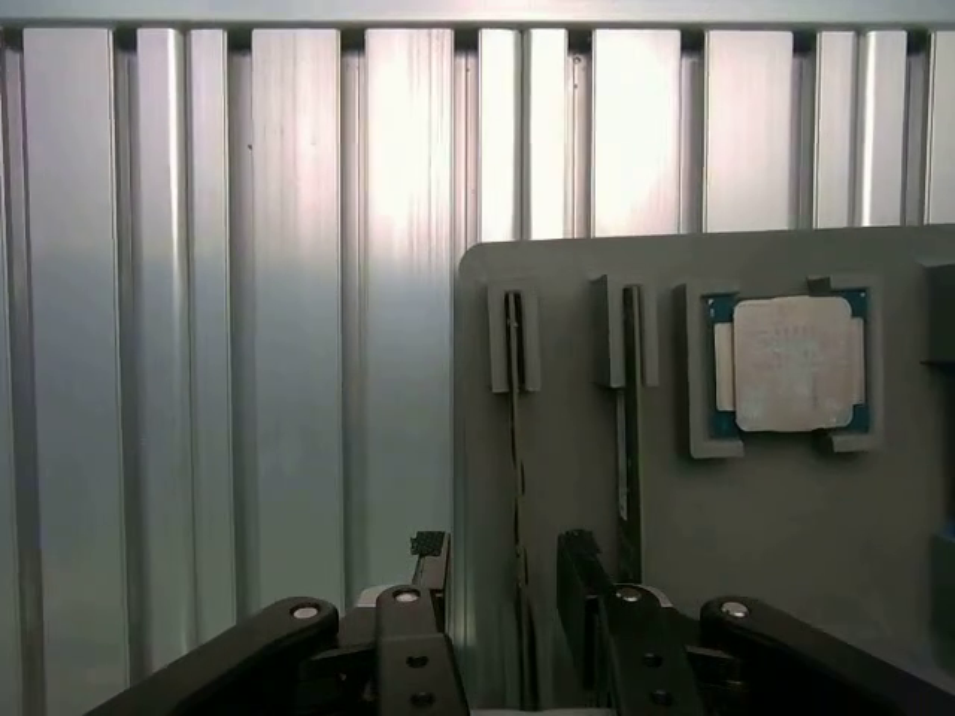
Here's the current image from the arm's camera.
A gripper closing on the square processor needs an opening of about 42 millimetres.
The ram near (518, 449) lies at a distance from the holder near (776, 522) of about 94 millimetres.
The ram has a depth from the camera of 193 millimetres.
